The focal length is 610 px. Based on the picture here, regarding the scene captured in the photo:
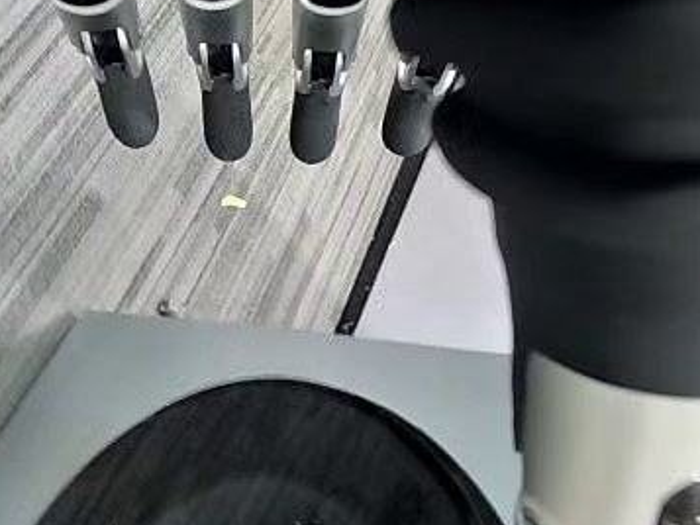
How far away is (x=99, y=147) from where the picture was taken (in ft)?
2.545

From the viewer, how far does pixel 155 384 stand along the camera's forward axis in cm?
58.5

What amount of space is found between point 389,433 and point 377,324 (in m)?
0.736

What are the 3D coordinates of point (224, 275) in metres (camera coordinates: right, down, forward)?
(-0.203, 0.020, 0.969)

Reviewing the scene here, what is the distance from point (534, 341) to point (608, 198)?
0.023m

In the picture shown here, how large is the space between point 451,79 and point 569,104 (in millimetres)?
70

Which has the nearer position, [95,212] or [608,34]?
[608,34]

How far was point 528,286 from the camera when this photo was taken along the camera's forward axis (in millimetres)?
71

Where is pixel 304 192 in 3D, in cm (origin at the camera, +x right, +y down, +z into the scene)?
(-8.5, -13.1, 114.2)

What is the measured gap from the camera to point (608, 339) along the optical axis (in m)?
0.067

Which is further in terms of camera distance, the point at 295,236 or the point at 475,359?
the point at 295,236

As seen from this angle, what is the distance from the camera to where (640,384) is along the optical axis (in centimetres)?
6.9

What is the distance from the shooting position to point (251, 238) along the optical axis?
1.023 m

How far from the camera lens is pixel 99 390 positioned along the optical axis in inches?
24.27

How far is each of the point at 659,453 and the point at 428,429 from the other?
1.238ft

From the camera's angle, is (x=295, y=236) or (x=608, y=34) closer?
(x=608, y=34)

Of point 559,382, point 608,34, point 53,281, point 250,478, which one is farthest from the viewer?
point 53,281

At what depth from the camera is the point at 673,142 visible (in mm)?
54

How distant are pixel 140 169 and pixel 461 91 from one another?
0.827m

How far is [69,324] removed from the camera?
741 millimetres

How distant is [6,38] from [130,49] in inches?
26.26

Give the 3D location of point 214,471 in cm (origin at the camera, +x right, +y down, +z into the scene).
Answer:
(-10.8, 16.8, 47.5)

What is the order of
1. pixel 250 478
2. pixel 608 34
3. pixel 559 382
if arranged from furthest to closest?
pixel 250 478 → pixel 559 382 → pixel 608 34
